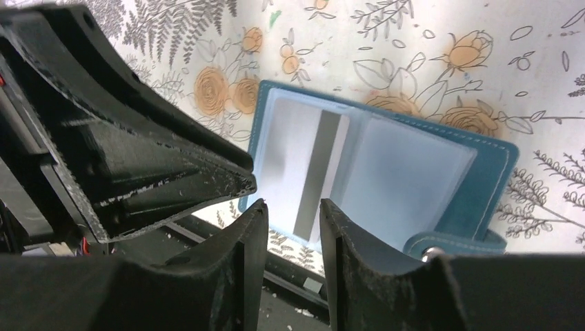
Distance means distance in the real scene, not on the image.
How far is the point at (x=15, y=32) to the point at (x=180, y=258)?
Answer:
0.094 meters.
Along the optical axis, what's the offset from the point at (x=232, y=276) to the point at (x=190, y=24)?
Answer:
0.176 meters.
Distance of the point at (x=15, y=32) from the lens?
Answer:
0.097 meters.
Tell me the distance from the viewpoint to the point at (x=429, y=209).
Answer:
0.136 meters.
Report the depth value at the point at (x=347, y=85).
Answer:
0.182 meters.
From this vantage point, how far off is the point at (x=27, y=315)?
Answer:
0.030 meters.
